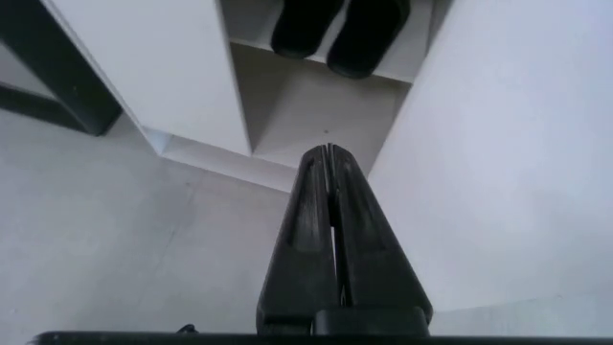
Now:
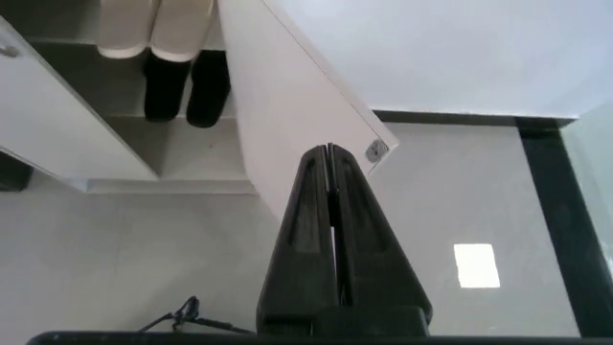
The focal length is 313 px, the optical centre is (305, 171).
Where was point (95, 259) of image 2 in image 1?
[147, 234]
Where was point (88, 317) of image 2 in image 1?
[117, 304]
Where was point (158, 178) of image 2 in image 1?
[250, 154]
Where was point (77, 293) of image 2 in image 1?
[114, 270]
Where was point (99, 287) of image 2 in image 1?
[140, 269]
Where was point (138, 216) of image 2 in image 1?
[209, 196]
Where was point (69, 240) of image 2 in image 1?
[127, 204]
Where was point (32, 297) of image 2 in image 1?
[68, 258]
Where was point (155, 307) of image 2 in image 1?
[196, 317]
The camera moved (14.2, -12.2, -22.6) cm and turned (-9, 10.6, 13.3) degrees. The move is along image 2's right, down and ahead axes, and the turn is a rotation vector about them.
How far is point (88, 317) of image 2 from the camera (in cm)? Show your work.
In image 1: (117, 304)
Lens distortion: small
With the camera's turn undone = (117, 304) rotated by (9, -10.6, -13.3) degrees = (79, 310)
Disparity in x = 79 - 88 = -9 px, too small to triangulate
Depth ≈ 87.5 cm
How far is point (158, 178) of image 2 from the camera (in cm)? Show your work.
In image 1: (250, 154)
Lens distortion: small
With the camera's turn undone = (250, 154) rotated by (9, -10.6, -13.3) degrees = (178, 123)
Disparity in y = 123 - 178 = -55 px
Pixels from centre = 123 - 171 = -48 px
Depth = (focal length * move down - pixels from centre * move ahead) / disparity = (313 * (-12.2) - (-48) * (-22.6)) / (-55) = (-3818.6 - 1084.8) / (-55) = -4903.4 / (-55) = 89.2 cm
